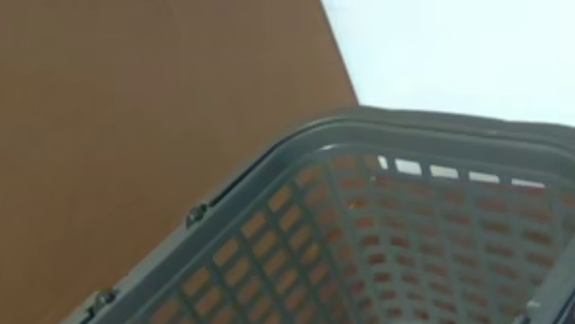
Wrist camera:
**Question:** Where along the depth axis is the surface at column 125, row 186, counting from the camera in millimeters?
**Answer:** 619 mm

**Question:** How far apart, point to point, are the surface at column 338, row 188 and the surface at column 204, row 165 in millimeters?
**Answer:** 179 mm

**Question:** How far is the surface at column 531, row 259 from where the picture was taken in millimeters?
**Answer:** 488 mm

**Question:** Find the distance between the surface at column 204, row 165 and the camera. (Unit: millimeters)
**Answer:** 691 mm

**Question:** which one closer to camera, the surface at column 388, row 96 or the surface at column 338, row 188?
**Answer:** The surface at column 338, row 188

